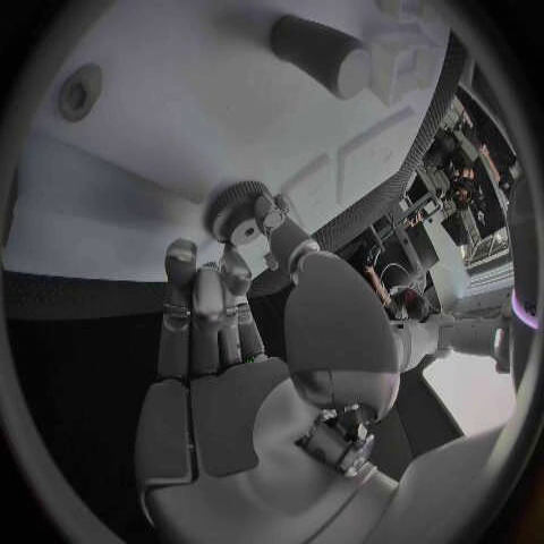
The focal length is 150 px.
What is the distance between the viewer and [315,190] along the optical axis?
15.2 centimetres

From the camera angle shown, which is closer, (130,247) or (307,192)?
(130,247)

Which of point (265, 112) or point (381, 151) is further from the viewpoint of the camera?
point (381, 151)

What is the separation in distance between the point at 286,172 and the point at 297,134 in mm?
32

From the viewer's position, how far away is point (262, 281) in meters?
0.423

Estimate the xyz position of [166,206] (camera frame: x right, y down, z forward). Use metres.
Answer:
(-0.069, -0.035, 0.088)

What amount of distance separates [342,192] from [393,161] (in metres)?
0.106

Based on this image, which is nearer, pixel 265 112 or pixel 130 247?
pixel 265 112

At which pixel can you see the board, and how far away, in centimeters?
[170, 137], 5.3 centimeters

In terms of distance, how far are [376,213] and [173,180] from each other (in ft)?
1.841

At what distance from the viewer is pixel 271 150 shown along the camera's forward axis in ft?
0.300

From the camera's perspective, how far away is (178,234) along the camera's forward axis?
116 mm

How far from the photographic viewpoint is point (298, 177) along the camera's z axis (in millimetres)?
128

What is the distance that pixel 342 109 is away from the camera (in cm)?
7.9

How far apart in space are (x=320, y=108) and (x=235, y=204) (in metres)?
0.082

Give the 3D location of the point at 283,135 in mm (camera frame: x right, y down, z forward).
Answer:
(11, -71, 84)

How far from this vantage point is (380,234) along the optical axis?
3.156ft

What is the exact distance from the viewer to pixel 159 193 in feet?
0.250
